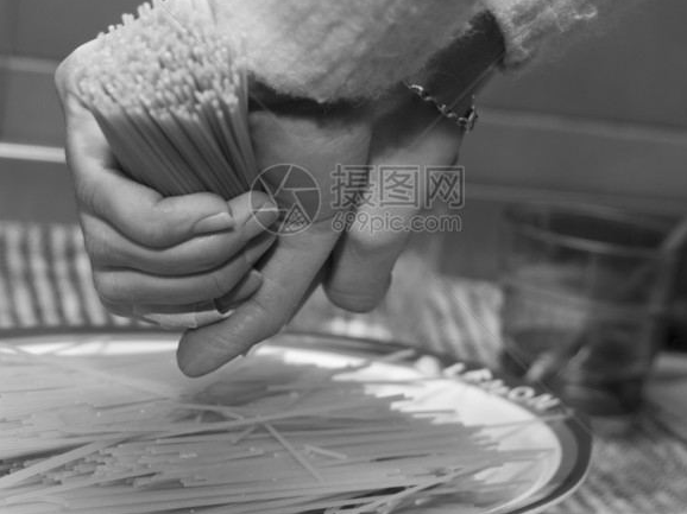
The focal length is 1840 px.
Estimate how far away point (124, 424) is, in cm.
65.3
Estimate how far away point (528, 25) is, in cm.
66.5
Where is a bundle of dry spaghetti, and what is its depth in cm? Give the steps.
Location: (172, 100)
Endpoints: (132, 17), (227, 197)
Span in the image = √((227 - 132)² + (197 - 17)²) = 204 px
Physical span ≈ 6.5 cm
Depth = focal length × physical span / span in the image = 1840 × 6.5 / 204 = 58.6 cm
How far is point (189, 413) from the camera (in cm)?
68.2
